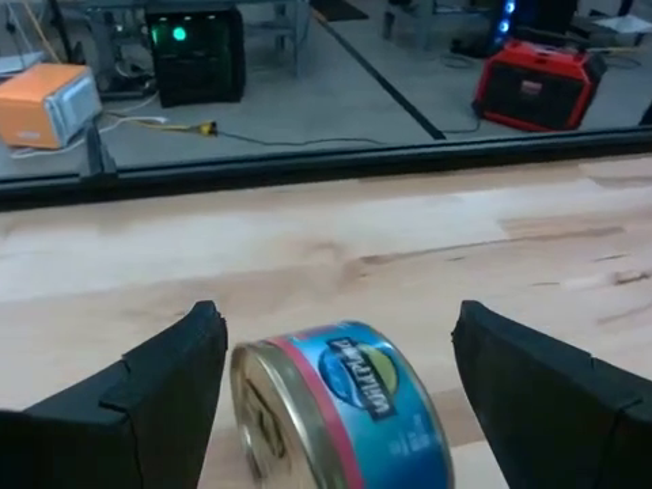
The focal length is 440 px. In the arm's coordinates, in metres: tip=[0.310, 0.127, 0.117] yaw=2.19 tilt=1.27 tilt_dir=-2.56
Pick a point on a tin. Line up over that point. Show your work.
Tin: at (341, 409)
Going straight down, the gripper lands at: (320, 391)
Error right in the picture ≈ 0.006 m
Error up in the picture ≈ -0.005 m
Picture right, in the arm's axes = (cos(yaw), sin(yaw)) = (cos(2.19), sin(2.19)) = (-0.580, 0.814)
Picture up, in the arm's axes = (-sin(yaw), cos(yaw)) = (-0.814, -0.580)
Move = error right * picture right + error up * picture up = 0.006 * (-0.580, 0.814) + (-0.005) * (-0.814, -0.580) = (0.001, 0.008) m
Target = tip + move = (0.310, 0.127) + (0.001, 0.008) = (0.311, 0.135) m
Distance to move = sqrt(0.001^2 + 0.008^2) = 0.008 m
Lined up already (within 0.02 m)? 0.008 < 0.02, so yes
